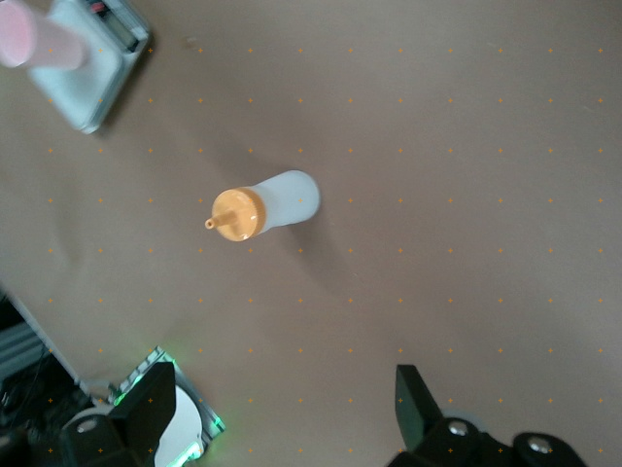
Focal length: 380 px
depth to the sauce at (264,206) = 391 mm
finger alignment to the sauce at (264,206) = left 37 mm, then up 62 mm
